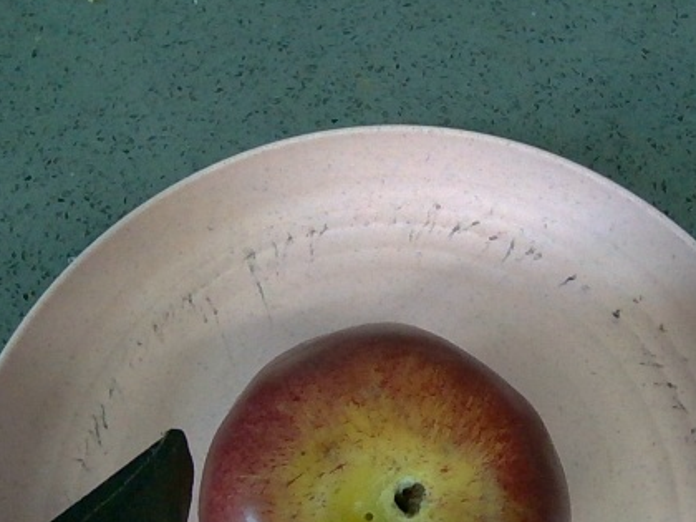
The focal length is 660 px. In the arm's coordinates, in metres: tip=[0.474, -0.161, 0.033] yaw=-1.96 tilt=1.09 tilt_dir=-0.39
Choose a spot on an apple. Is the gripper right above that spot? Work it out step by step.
Apple: at (385, 509)
Going straight down, the gripper lands at: (443, 488)
Error right in the image ≈ -0.011 m
Error up in the image ≈ -0.003 m
Image right, in the arm's axes = (cos(yaw), sin(yaw)) = (cos(-1.96), sin(-1.96)) = (-0.379, -0.925)
Image up, in the arm's axes = (-sin(yaw), cos(yaw)) = (0.925, -0.379)
Move = error right · image right + error up · image up = -0.011 · (-0.379, -0.925) + (-0.003) · (0.925, -0.379) = (0.001, 0.011) m
New position = tip + move = (0.474, -0.161) + (0.001, 0.011) = (0.475, -0.150) m
Distance to move = √(0.001² + 0.011²) = 0.011 m
Lined up (within 0.02 m)? 0.011 < 0.02, so yes
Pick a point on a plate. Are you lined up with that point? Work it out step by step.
Plate: at (478, 239)
Going straight down, the gripper lands at: (443, 488)
Error right in the image ≈ 0.019 m
Error up in the image ≈ 0.104 m
Image right, in the arm's axes = (cos(yaw), sin(yaw)) = (cos(-1.96), sin(-1.96)) = (-0.379, -0.925)
Image up, in the arm's axes = (-sin(yaw), cos(yaw)) = (0.925, -0.379)
Move = error right · image right + error up · image up = 0.019 · (-0.379, -0.925) + 0.104 · (0.925, -0.379) = (0.089, -0.057) m
New position = tip + move = (0.474, -0.161) + (0.089, -0.057) = (0.563, -0.218) m
Distance to move = √(0.089² + (-0.057)²) = 0.106 m
Lined up (within 0.02 m)? 0.106 ≥ 0.02, so no
